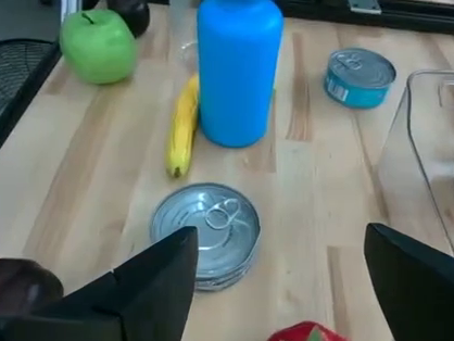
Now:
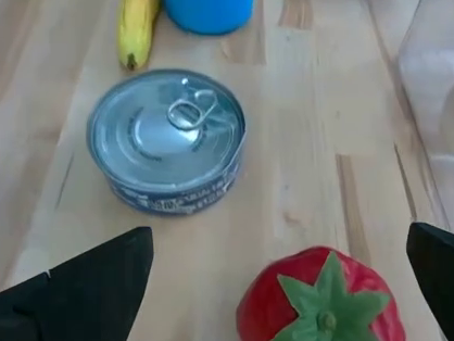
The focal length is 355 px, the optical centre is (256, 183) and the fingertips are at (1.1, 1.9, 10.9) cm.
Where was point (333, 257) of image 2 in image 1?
[316, 329]
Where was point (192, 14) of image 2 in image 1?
[222, 132]
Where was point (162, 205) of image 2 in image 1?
[200, 285]
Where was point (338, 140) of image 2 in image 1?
[329, 235]
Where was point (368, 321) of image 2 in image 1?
out of view
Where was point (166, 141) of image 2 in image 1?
[204, 239]
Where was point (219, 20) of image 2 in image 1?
[242, 136]
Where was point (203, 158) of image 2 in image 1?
[230, 251]
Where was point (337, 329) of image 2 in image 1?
out of view
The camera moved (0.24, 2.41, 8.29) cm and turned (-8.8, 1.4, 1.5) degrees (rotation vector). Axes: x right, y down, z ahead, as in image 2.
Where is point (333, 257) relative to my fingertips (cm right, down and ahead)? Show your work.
Match in image 1: (316, 329)
Lens distortion: small
With the camera's turn undone = (316, 329) rotated by (8.8, -1.4, -1.5) degrees = (307, 267)
Shift in x = 307 - 333 = -26 px
Pixels from centre = 307 - 256 = 51 px
Depth = (focal length * move right - pixels from centre * move ahead) / shift = (355 * 0.24 - 51 * 8.29) / (-26) = (85.2 - 422.79) / (-26) = -337.59 / (-26) = 13.0 cm
Right of the camera = (x - centre x) * depth / focal length = (333 - 256) * 13.0 / 355 = 2.8 cm
Down from the camera = (y - centre y) * depth / focal length = (257 - 183) * 13.0 / 355 = 2.7 cm
Offset = (right, down, depth) - fingertips = (2.8, 2.7, 13.0) - (1.1, 1.9, 10.9) = (1.7, 0.8, 2.1) cm
Between the fingers? no
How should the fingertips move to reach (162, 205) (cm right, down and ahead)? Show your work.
Match in image 1: (200, 285)
Lens distortion: small
With the camera's turn undone = (200, 285) rotated by (8.8, -1.4, -1.5) degrees = (195, 230)
Shift in x = 195 - 162 = 33 px
Pixels from centre = 195 - 256 = -61 px
Depth = (focal length * move right - pixels from centre * move ahead) / shift = (355 * 0.24 - (-61) * 8.29) / 33 = (85.2 - (-505.69)) / 33 = 590.89 / 33 = 17.9 cm
Right of the camera = (x - centre x) * depth / focal length = (162 - 256) * 17.9 / 355 = -4.7 cm
Down from the camera = (y - centre y) * depth / focal length = (205 - 183) * 17.9 / 355 = 1.1 cm
Offset = (right, down, depth) - fingertips = (-4.7, 1.1, 17.9) - (1.1, 1.9, 10.9) = (-5.8, -0.8, 7.0) cm
Between the fingers? no
